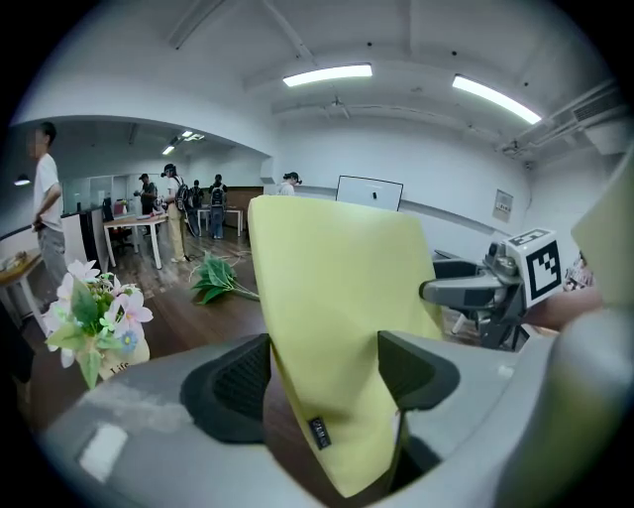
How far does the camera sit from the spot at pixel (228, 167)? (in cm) 379.2 centimetres
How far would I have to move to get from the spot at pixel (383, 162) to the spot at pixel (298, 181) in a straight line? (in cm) 163.7 centimetres
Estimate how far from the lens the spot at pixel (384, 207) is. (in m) 2.508 metres
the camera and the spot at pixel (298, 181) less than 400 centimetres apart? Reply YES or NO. YES
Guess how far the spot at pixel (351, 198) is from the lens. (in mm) 2696 millimetres
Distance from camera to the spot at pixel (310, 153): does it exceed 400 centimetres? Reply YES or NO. NO
